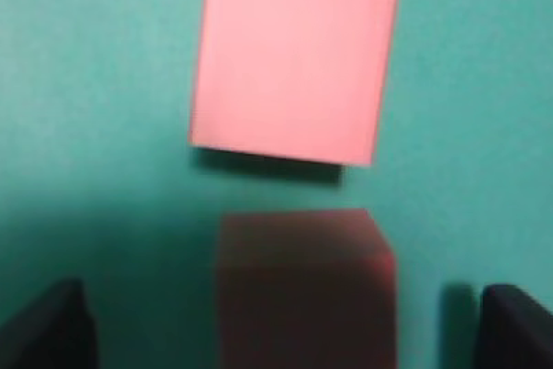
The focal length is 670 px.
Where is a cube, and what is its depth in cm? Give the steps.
Location: (296, 35)
Edges: (199, 47), (385, 71)
Apparent size = √((385 − 199)² + (71 − 47)²) = 188 px
Real size ≈ 3.0 cm
Distance = focal length × real size ÷ apparent size = 670 × 3.0 ÷ 188 = 10.7 cm
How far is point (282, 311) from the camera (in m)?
0.109
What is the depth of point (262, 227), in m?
0.128
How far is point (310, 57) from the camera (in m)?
0.109
